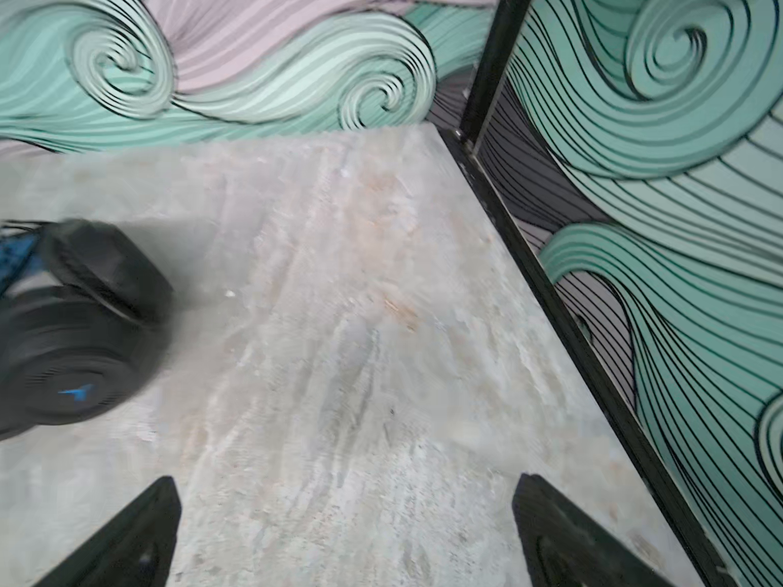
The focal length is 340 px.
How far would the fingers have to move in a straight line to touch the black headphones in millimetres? 243
